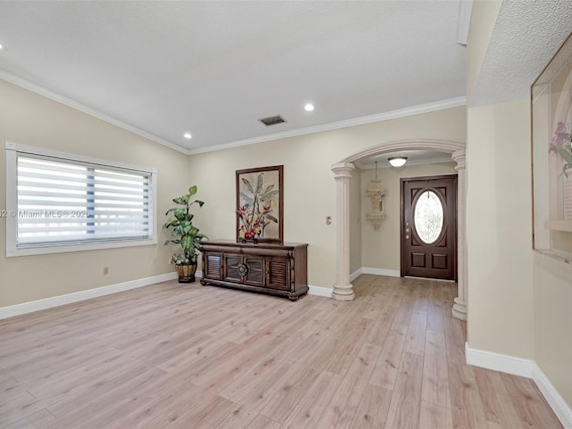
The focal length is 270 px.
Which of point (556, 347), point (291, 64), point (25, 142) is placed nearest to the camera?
point (556, 347)

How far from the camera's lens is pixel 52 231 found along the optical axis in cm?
390

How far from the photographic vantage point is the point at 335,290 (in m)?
4.22

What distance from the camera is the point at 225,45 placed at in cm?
270

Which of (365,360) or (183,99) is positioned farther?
(183,99)

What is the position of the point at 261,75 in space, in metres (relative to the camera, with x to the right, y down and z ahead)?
(-0.30, -1.66, 3.18)

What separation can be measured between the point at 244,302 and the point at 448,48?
3.97 meters

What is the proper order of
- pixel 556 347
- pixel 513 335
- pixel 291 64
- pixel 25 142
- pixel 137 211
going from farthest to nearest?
1. pixel 137 211
2. pixel 25 142
3. pixel 291 64
4. pixel 513 335
5. pixel 556 347

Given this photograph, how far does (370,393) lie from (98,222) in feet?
15.4

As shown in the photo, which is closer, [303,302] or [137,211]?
[303,302]

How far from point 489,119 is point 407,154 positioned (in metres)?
3.10

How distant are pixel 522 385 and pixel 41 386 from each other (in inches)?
145

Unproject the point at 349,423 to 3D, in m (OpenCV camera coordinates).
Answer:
(0.40, 1.30, 1.67)

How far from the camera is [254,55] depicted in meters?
2.84

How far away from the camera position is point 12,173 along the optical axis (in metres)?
3.46

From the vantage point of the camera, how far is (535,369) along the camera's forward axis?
2107 mm

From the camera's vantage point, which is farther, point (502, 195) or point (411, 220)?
point (411, 220)

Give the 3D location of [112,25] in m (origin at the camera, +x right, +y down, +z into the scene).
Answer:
(-1.66, -1.80, 2.52)

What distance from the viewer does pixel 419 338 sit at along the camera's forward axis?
9.40 feet

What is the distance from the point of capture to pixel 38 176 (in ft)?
12.4

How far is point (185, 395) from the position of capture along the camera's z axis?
6.31 feet

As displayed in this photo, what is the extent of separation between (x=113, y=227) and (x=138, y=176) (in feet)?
3.44

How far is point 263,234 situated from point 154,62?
307 cm
